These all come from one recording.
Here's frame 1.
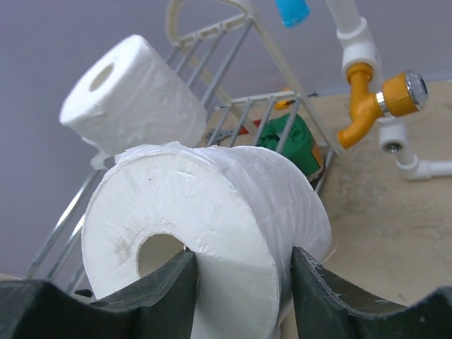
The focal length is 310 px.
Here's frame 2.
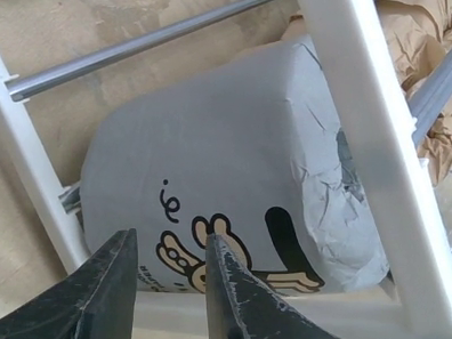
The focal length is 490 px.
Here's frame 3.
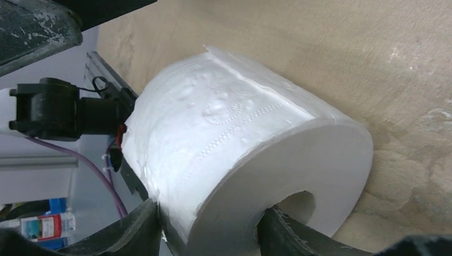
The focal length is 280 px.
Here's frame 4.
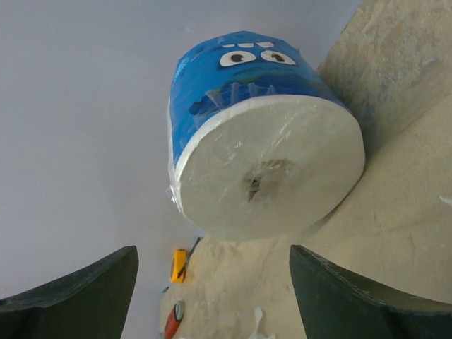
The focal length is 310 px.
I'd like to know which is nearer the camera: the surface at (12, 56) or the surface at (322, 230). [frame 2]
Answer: The surface at (322, 230).
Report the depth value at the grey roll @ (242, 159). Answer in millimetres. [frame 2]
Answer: About 182 mm.
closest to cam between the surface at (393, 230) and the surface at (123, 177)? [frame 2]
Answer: The surface at (393, 230).
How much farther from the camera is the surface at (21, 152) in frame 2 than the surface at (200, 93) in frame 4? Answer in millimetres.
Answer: 53 mm.
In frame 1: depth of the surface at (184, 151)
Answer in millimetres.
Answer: About 134 mm.
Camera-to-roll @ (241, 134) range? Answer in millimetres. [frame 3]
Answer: About 108 mm.
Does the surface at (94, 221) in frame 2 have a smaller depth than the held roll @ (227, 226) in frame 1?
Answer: Nope.
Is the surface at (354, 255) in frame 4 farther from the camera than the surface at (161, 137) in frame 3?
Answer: Yep.
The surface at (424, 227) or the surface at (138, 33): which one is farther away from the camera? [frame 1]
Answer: The surface at (138, 33).
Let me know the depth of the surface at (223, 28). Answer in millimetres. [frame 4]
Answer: About 225 mm.
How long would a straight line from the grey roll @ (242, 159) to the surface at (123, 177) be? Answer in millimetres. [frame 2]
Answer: About 61 mm.
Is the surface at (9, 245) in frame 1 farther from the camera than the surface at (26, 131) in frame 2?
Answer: Yep.
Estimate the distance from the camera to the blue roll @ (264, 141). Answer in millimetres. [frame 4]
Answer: About 154 mm.
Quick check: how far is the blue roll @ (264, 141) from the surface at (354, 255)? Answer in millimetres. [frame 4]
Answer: About 93 mm.
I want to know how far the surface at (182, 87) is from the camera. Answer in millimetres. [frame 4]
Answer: About 189 mm.
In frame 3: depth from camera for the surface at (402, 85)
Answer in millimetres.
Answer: About 156 mm.
